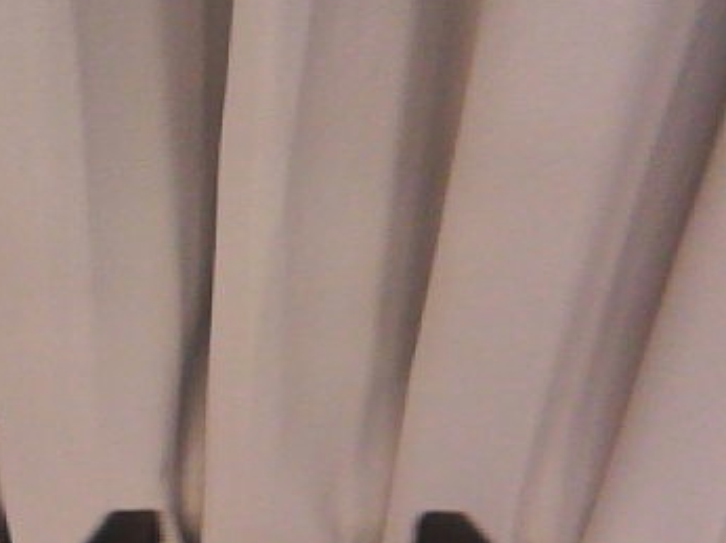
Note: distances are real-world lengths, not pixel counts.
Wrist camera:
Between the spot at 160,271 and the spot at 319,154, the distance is 11.0 cm.
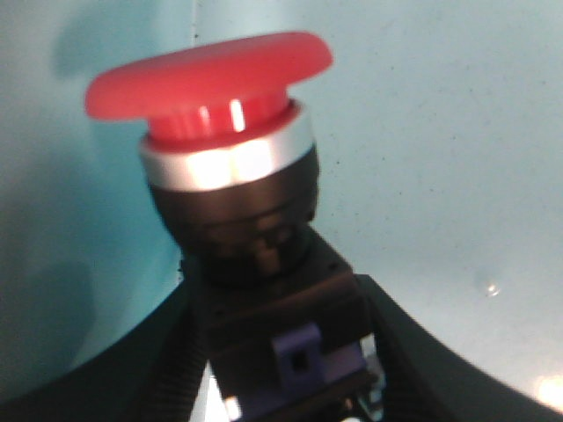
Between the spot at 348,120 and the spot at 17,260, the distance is 11.2 cm.
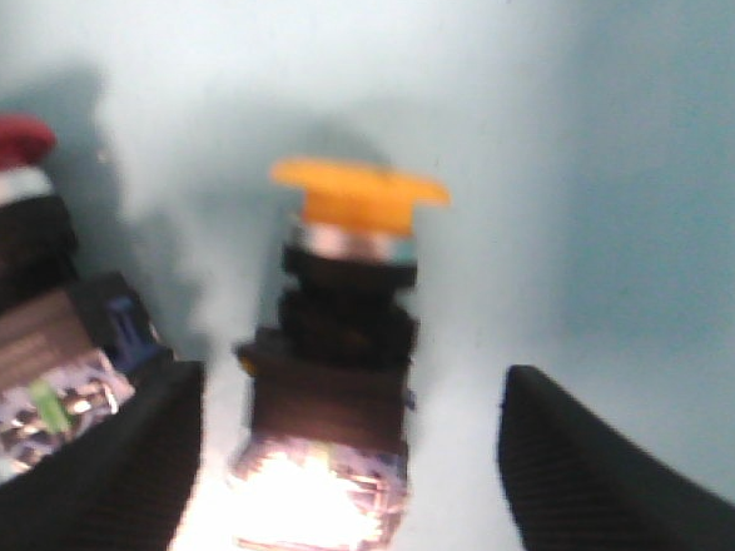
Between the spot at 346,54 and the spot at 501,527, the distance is 13.0 cm.
